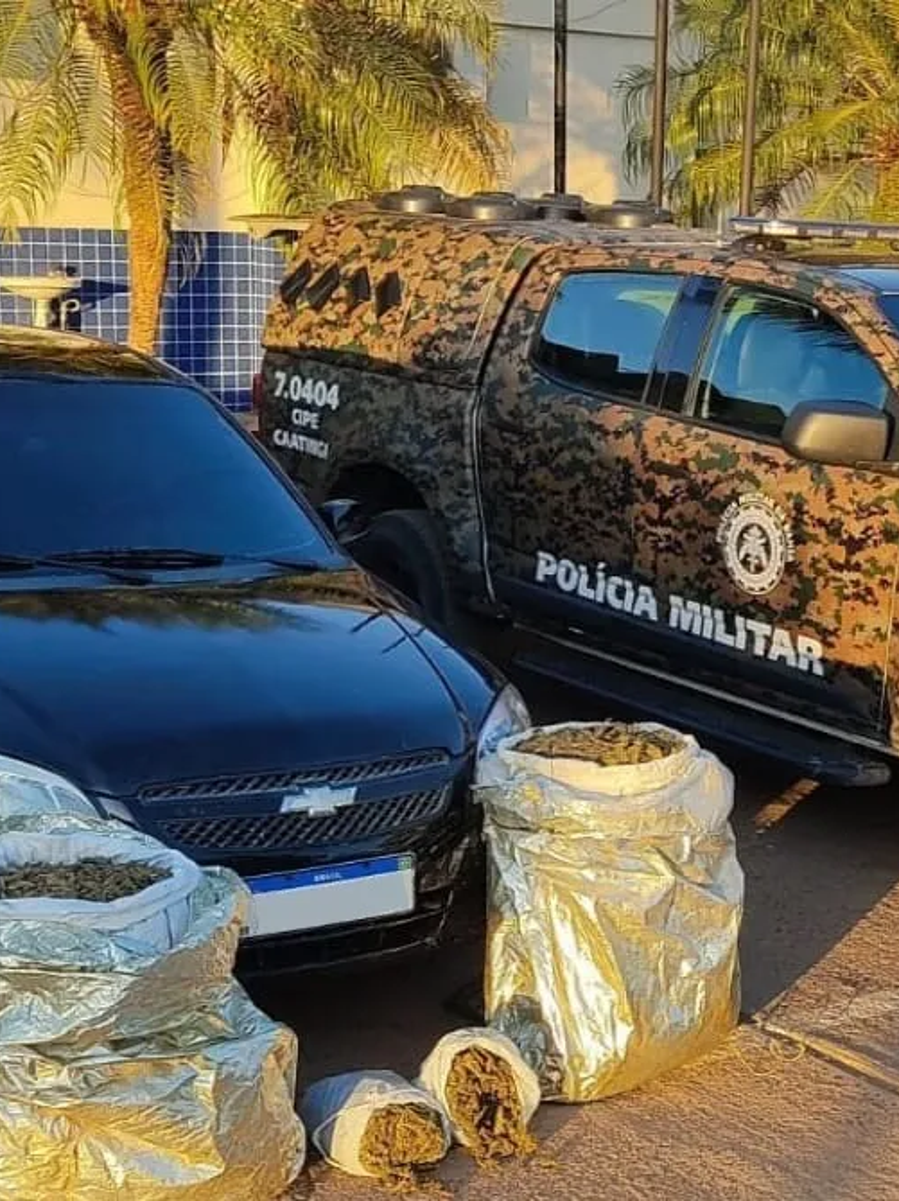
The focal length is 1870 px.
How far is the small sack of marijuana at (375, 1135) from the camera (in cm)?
378.1
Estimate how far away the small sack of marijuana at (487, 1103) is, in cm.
394.7
